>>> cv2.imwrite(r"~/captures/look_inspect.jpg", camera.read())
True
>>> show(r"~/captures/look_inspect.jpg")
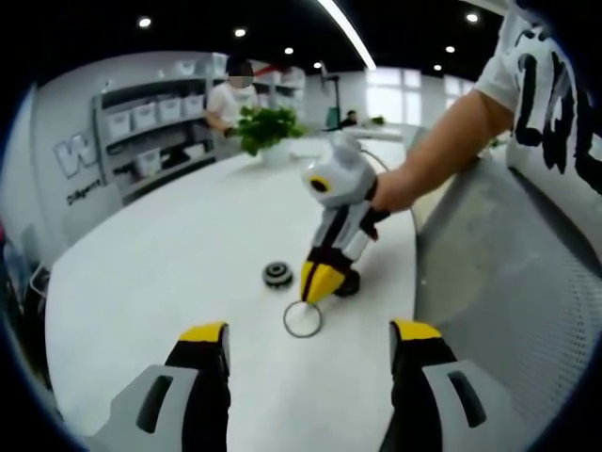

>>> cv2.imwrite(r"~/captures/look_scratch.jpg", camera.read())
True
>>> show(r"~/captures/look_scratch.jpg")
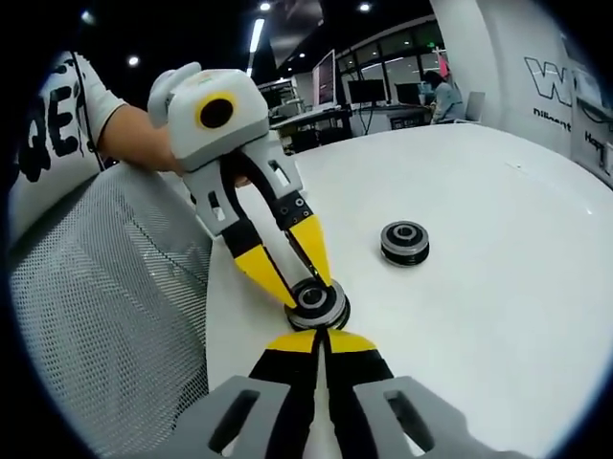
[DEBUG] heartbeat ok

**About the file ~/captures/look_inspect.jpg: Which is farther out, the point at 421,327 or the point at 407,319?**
the point at 407,319

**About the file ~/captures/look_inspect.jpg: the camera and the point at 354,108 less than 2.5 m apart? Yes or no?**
no

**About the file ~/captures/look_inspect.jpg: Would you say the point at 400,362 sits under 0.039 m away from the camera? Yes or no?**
no

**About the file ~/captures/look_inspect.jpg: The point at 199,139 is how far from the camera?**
2.399 m

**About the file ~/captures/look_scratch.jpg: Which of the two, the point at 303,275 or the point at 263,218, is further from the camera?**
the point at 263,218

